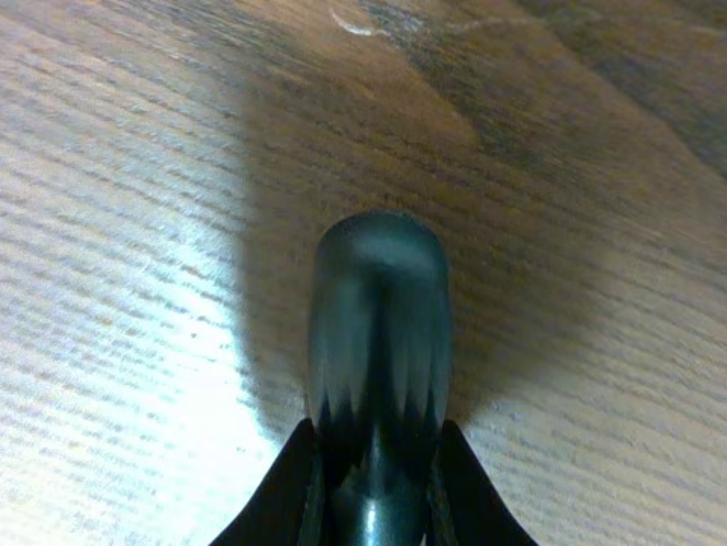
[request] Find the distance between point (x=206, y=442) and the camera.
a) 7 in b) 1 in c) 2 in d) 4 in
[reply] d
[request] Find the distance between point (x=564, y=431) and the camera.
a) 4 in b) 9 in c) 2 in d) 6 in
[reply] a
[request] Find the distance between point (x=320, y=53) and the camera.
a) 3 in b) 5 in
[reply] a
